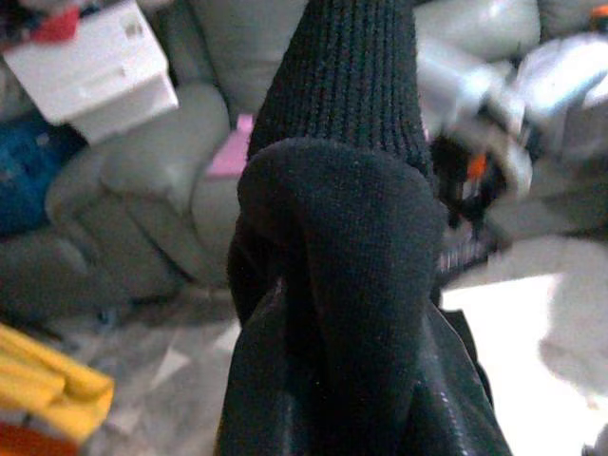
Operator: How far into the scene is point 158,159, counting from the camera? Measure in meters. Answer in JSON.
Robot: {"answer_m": 0.955}
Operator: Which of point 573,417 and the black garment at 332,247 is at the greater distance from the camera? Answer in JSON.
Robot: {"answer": "point 573,417"}
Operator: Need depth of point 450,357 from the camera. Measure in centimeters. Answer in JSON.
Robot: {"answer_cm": 6.5}
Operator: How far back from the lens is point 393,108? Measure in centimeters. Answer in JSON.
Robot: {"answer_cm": 6.6}
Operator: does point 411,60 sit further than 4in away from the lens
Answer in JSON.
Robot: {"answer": false}
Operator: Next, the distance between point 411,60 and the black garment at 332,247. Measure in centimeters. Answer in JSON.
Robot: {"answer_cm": 4.1}
